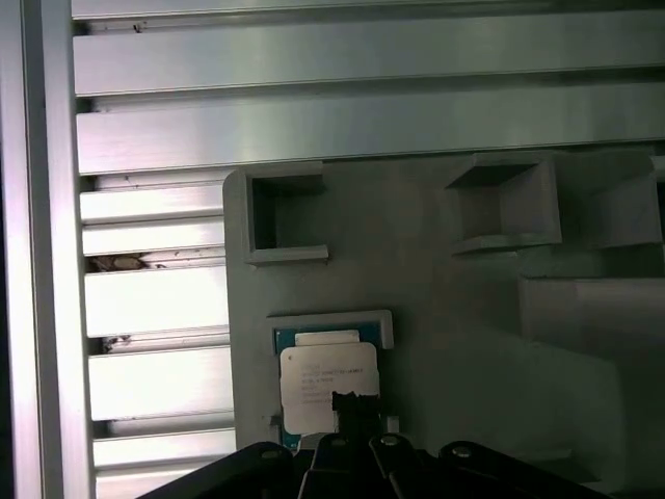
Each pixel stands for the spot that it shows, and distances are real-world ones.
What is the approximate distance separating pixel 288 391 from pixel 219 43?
0.173 meters

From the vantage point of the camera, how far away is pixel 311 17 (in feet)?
0.690

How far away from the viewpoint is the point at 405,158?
8.31 inches

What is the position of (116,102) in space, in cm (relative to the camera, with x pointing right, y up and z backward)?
(-10.8, 7.7, -20.5)

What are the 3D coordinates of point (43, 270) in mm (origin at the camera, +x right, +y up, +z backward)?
(-141, -8, -198)

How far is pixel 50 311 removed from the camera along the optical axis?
0.198 m

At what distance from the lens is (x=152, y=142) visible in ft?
0.664

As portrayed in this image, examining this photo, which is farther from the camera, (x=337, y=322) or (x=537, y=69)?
(x=537, y=69)

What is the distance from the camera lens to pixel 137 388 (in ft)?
0.647

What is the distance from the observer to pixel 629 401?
7.92 inches

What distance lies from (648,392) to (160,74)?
0.291 meters

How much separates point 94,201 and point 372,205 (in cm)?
13.7

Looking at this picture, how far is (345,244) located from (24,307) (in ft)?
0.517

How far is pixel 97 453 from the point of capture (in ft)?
0.642

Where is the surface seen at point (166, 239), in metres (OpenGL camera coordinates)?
(-0.082, 0.007, -0.202)

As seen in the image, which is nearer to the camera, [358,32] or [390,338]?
[390,338]

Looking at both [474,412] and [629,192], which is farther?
[474,412]

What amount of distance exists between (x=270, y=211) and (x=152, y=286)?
70 millimetres

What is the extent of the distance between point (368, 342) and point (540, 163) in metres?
0.103

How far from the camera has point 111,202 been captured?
0.659ft

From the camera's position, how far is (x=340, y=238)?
0.198 m
